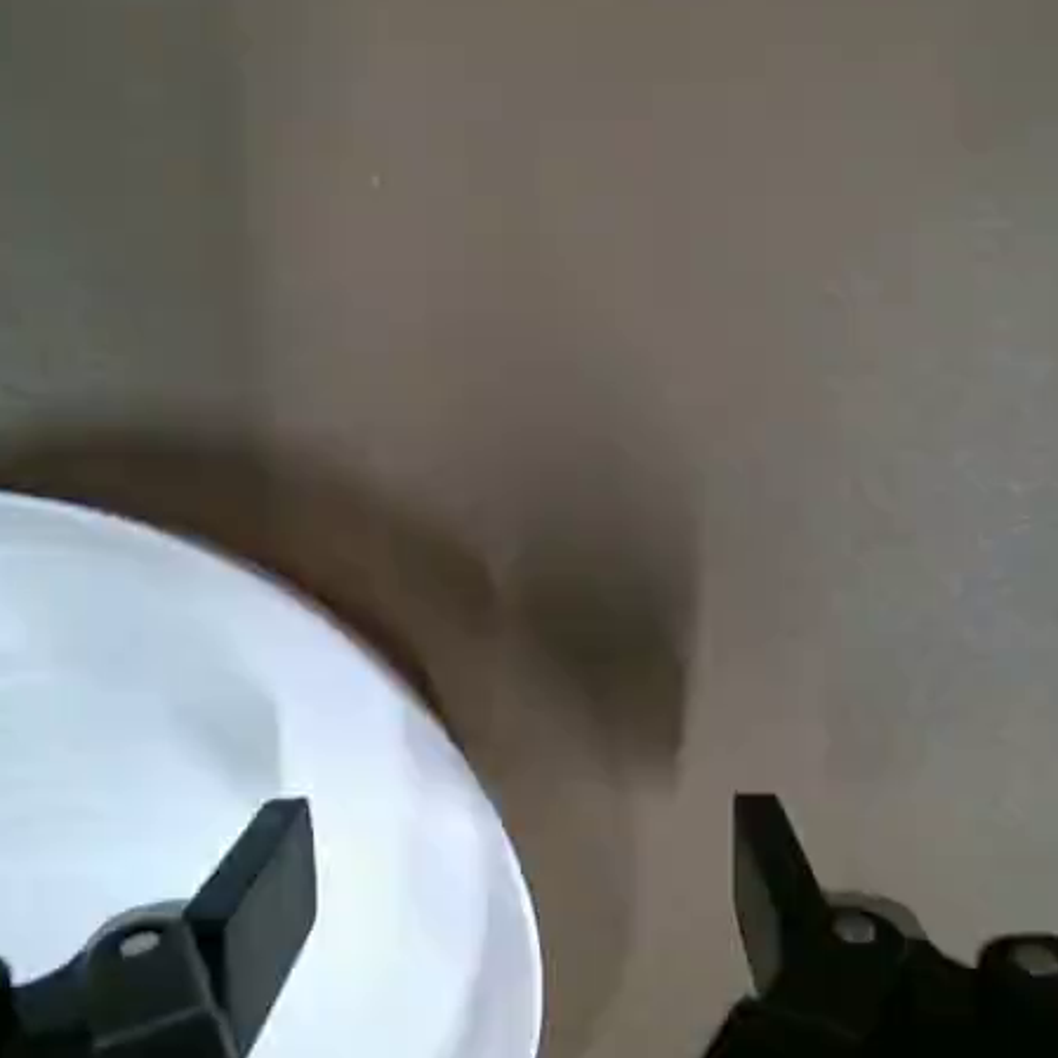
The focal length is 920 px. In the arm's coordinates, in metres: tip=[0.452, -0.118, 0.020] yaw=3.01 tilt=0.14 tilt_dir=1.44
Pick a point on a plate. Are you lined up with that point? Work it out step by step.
Plate: at (71, 696)
Where the gripper would land: (535, 759)
Gap right in the picture ≈ -0.087 m
Gap up in the picture ≈ 0.015 m
Picture right, in the arm's axes = (cos(yaw), sin(yaw)) = (cos(3.01), sin(3.01)) = (-0.991, 0.131)
Picture up, in the arm's axes = (-sin(yaw), cos(yaw)) = (-0.131, -0.991)
Move = gap right * picture right + gap up * picture up = -0.087 * (-0.991, 0.131) + 0.015 * (-0.131, -0.991) = (0.084, -0.026) m
Target = tip + move = (0.452, -0.118) + (0.084, -0.026) = (0.536, -0.144) m
Distance to move = sqrt(0.084^2 + (-0.026)^2) = 0.088 m
Lined up (within 0.02 m)? 0.088 >= 0.02, so no
